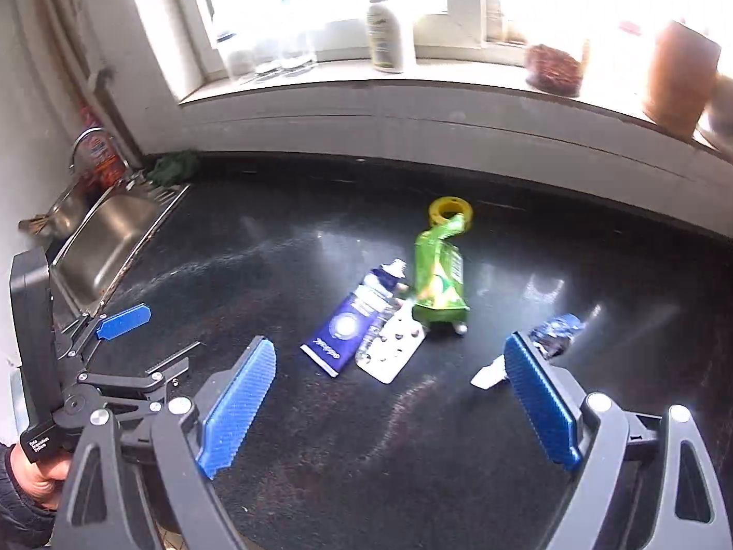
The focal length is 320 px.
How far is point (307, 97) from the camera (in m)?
0.43
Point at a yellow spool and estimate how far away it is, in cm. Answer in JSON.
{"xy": [442, 208], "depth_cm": 43.4}
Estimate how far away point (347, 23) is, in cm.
39.1
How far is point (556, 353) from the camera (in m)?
0.30
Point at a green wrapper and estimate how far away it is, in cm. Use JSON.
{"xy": [439, 266], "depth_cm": 33.6}
